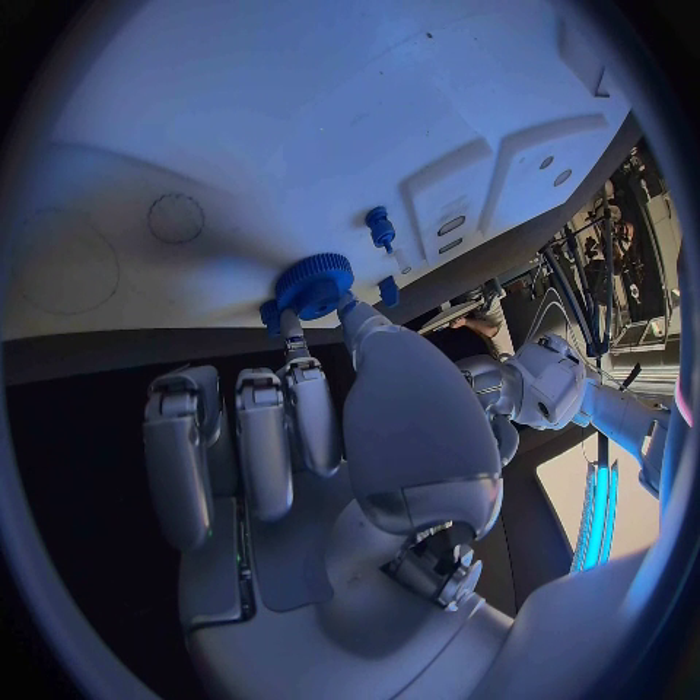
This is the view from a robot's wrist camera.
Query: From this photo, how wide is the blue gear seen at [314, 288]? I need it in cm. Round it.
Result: 6 cm
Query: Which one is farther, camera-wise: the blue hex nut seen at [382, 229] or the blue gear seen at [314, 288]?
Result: the blue gear
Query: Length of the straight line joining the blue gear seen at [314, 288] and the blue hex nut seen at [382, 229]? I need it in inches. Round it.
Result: 2 in
